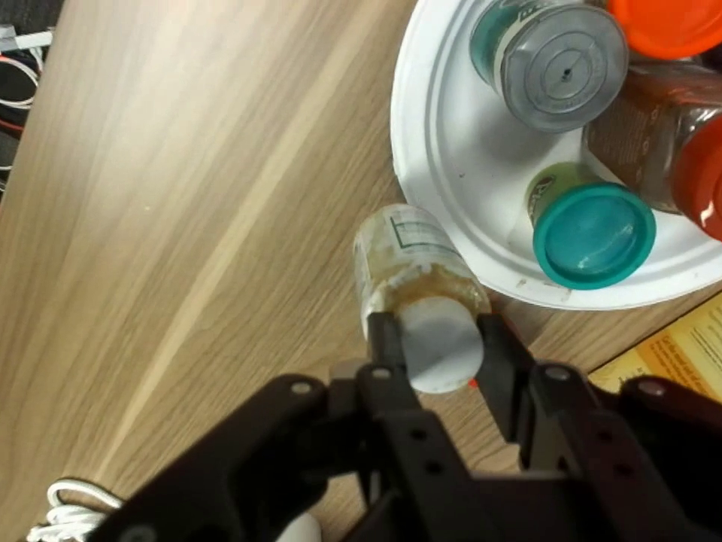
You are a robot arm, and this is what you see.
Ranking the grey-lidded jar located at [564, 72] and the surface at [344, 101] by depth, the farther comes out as the surface at [344, 101].
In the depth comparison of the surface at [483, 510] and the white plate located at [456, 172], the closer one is the surface at [483, 510].
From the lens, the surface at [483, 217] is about 29.7 centimeters away.
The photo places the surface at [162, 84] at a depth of 27.5 centimeters.
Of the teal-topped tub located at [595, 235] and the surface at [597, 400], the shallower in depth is the surface at [597, 400].
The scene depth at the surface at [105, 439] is 40.6 centimeters.
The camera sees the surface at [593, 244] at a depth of 25.6 centimeters.
